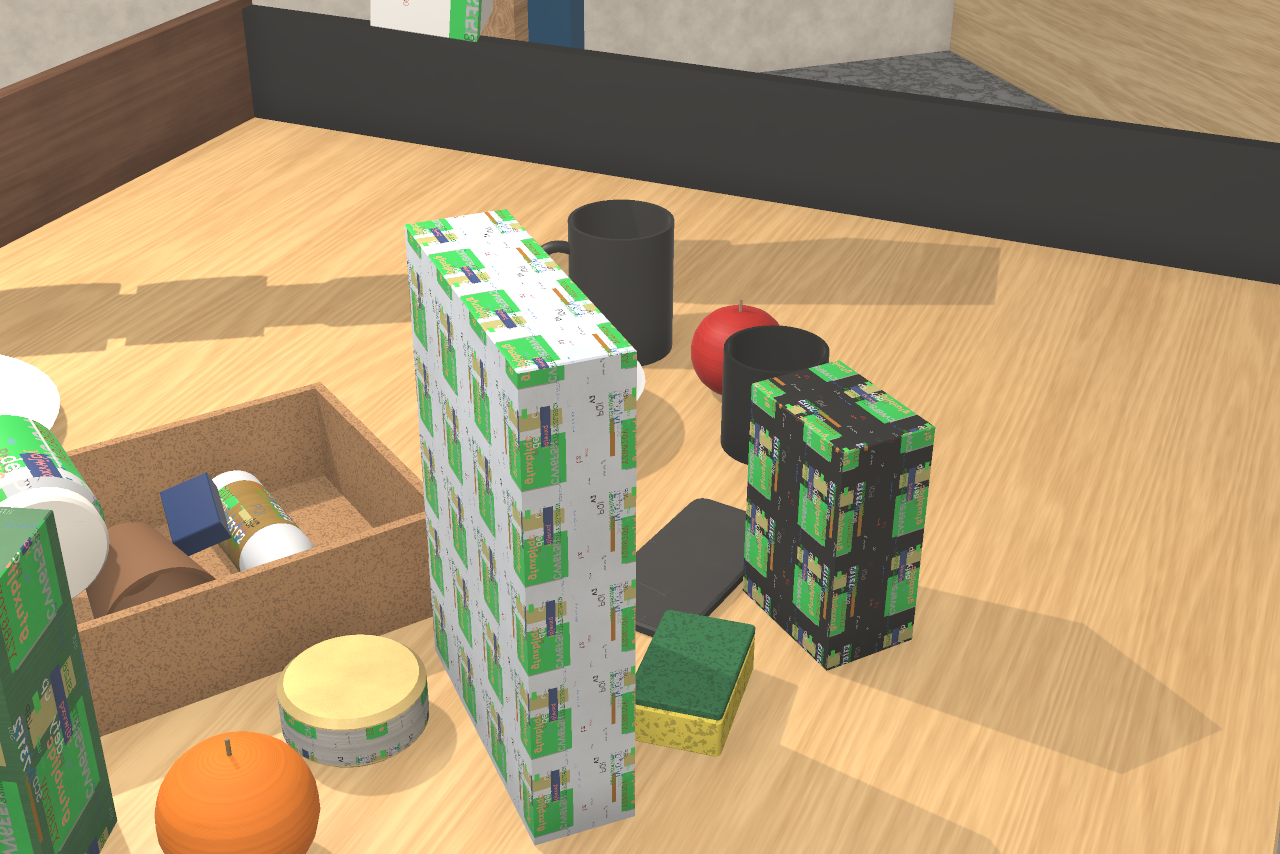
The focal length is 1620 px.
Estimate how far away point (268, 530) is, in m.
1.033
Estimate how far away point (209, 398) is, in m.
1.286
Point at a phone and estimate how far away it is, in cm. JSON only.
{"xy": [690, 563], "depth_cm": 107.6}
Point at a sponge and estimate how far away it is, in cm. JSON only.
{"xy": [692, 682], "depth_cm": 92.8}
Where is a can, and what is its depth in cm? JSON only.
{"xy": [353, 700], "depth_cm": 91.0}
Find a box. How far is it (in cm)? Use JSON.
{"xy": [835, 511], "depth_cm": 93.6}
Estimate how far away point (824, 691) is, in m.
0.974
